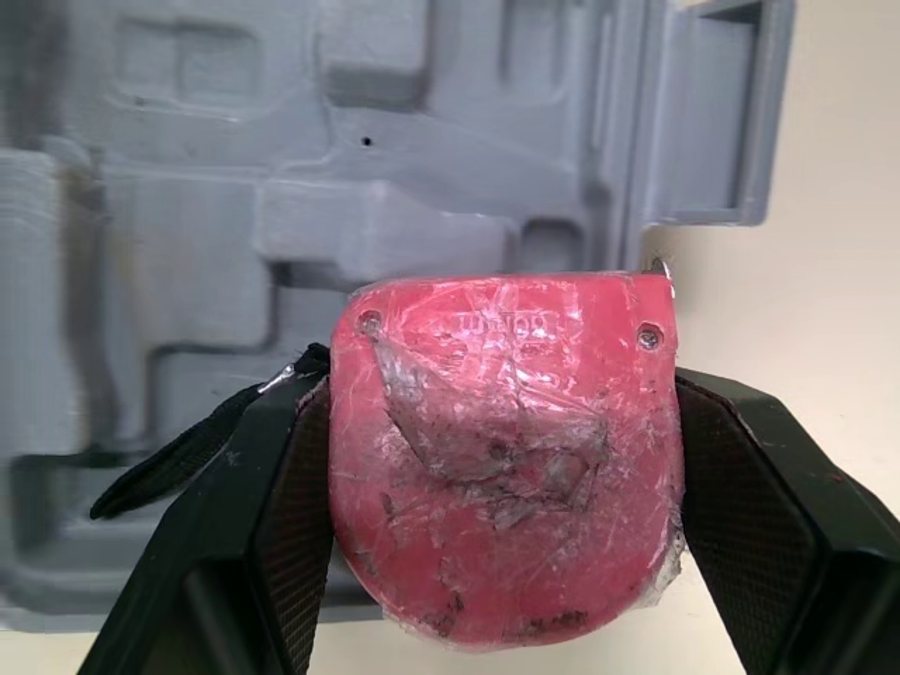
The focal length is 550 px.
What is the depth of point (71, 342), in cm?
9.7
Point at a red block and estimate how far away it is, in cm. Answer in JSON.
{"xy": [508, 478], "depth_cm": 7.9}
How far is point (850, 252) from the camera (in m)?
0.132
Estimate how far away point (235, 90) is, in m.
0.101
